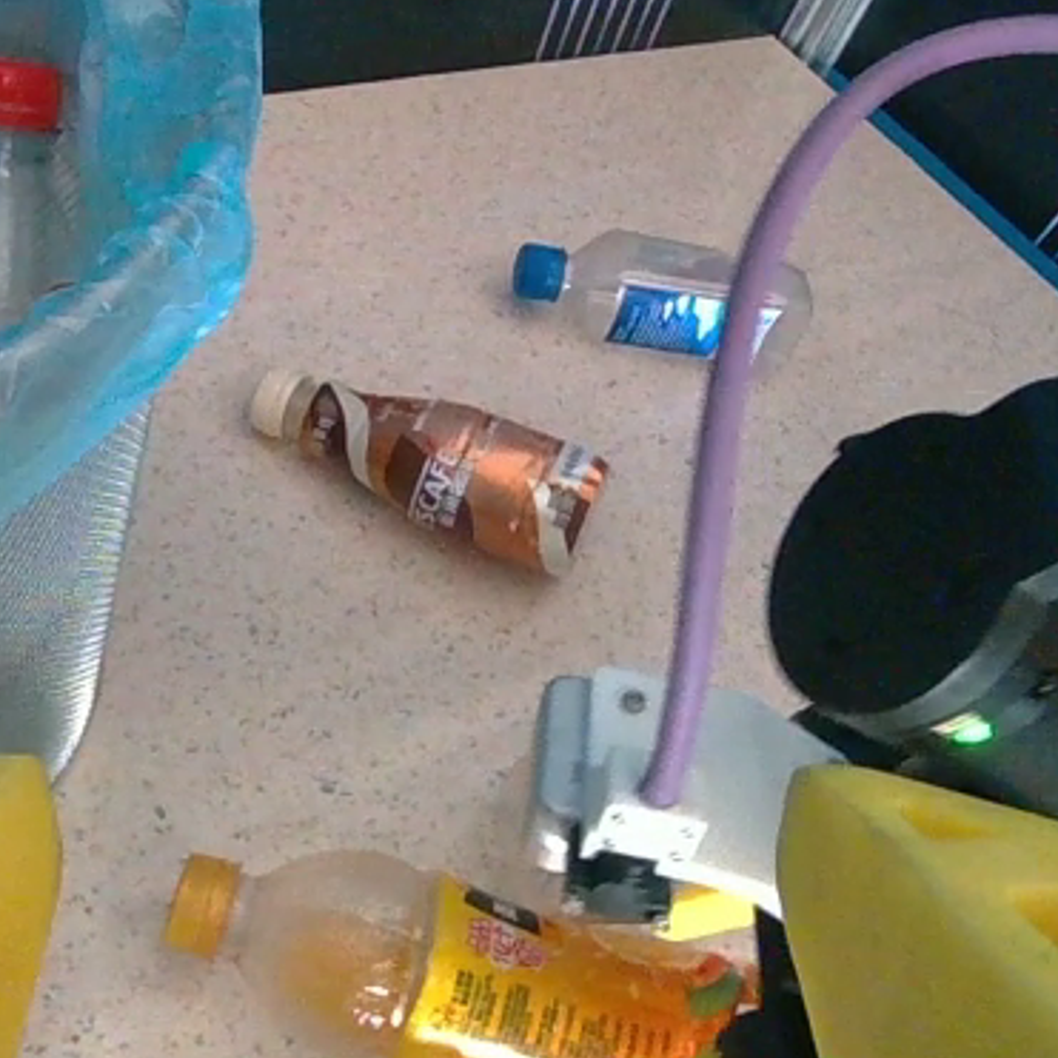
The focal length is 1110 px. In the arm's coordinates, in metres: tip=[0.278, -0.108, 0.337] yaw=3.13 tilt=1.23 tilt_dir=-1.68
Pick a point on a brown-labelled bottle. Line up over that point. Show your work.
Brown-labelled bottle: at (443, 469)
Going straight down, the gripper lands: below the picture
Error right in the picture ~ 0.081 m
Error up in the picture ~ 0.274 m
Picture right, in the arm's axes = (cos(yaw), sin(yaw)) = (cos(3.13), sin(3.13)) = (-1.000, 0.012)
Picture up, in the arm's axes = (-sin(yaw), cos(yaw)) = (-0.012, -1.000)
Move = error right * picture right + error up * picture up = 0.081 * (-1.000, 0.012) + 0.274 * (-0.012, -1.000) = (-0.084, -0.273) m
Goal = tip + move = (0.278, -0.108) + (-0.084, -0.273) = (0.194, -0.381) m
Length of the move = sqrt((-0.084)**2 + (-0.273)**2) = 0.286 m
Lined up already (within 0.02 m)? 0.286 >= 0.02, so no
